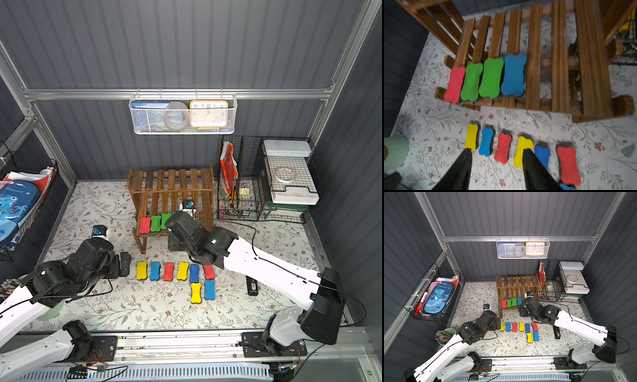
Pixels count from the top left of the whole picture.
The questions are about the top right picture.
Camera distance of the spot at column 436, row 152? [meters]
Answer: 0.352
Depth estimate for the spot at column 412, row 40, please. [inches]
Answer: 19.7
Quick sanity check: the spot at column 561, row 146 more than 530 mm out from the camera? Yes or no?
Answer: no
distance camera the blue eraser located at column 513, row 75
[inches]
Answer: 7.1
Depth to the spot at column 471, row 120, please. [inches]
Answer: 14.1
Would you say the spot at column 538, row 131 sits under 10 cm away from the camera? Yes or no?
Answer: no
